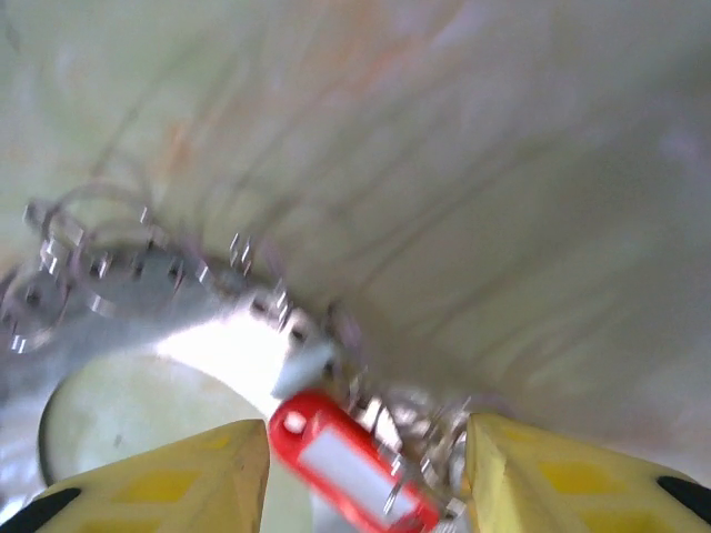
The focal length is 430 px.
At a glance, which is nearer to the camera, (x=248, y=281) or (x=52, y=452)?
(x=248, y=281)

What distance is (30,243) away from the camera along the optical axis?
116mm

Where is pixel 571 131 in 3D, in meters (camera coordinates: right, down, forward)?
(0.042, -0.027, 0.085)

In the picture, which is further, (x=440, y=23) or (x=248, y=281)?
(x=248, y=281)

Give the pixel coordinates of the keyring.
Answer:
[143, 278]

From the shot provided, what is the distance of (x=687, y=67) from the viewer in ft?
0.26

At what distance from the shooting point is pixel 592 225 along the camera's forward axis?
3.46 inches

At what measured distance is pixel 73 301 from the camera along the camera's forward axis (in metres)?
0.12

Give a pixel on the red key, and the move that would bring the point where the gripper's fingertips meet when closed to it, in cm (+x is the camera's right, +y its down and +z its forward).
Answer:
(356, 466), offset (-0.2, 1.3, 1.5)

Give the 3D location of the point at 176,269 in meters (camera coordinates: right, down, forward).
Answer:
(-0.046, 0.000, 0.109)

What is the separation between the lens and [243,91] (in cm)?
9.6

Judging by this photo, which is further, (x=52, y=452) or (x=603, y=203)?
(x=52, y=452)

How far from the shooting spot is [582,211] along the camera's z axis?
0.288 feet

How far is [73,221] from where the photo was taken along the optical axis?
4.41 inches

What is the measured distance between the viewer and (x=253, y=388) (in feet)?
0.37

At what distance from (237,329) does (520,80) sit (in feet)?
0.28

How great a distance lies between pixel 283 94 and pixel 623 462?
9.4 cm

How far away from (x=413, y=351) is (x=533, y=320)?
28mm

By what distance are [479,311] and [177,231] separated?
0.07 metres
